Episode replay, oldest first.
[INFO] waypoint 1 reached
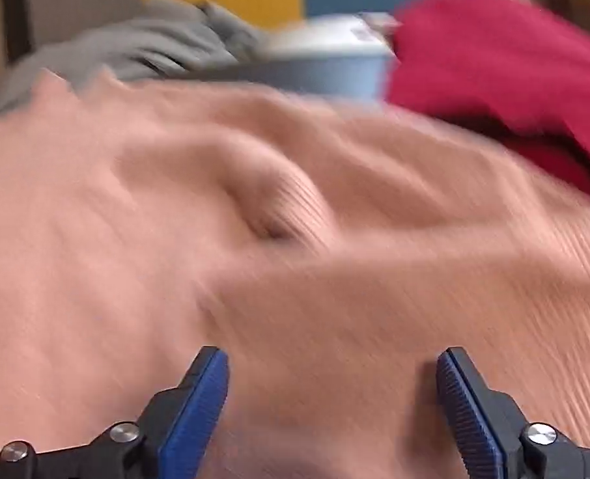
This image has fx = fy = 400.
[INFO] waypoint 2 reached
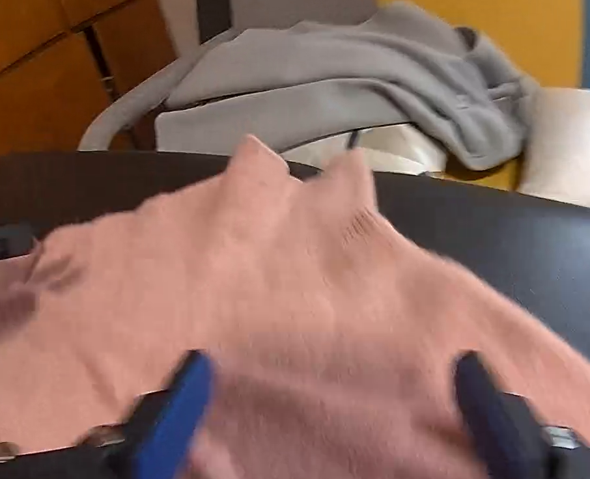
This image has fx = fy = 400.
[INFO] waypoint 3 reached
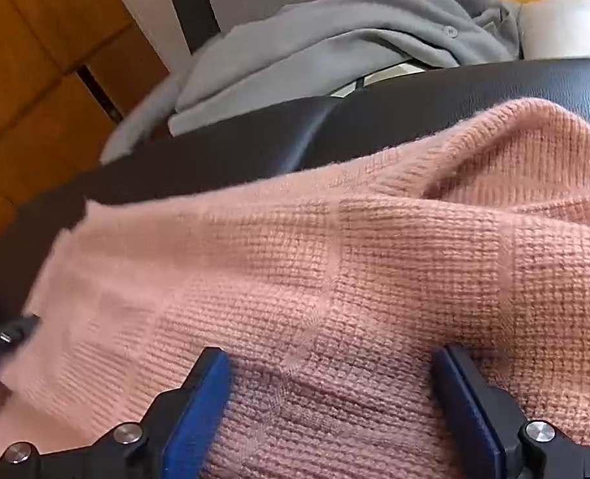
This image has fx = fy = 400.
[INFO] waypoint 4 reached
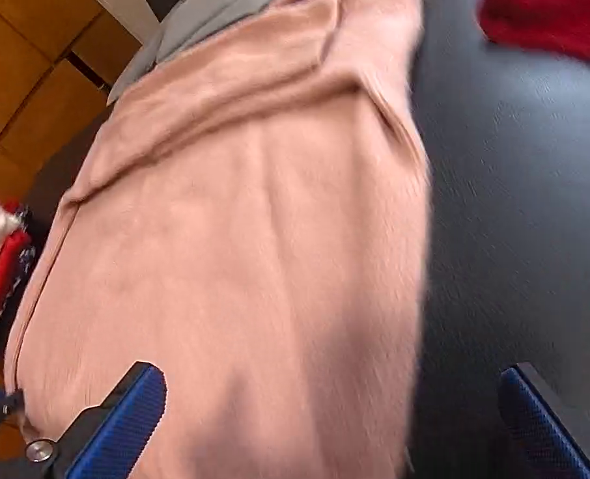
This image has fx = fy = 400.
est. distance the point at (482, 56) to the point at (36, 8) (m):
1.615
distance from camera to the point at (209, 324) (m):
0.212
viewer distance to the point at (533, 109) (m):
0.169
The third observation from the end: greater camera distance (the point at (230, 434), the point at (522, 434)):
point at (230, 434)
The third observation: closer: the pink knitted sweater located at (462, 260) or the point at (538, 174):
pink knitted sweater located at (462, 260)
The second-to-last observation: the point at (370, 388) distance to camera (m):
0.109
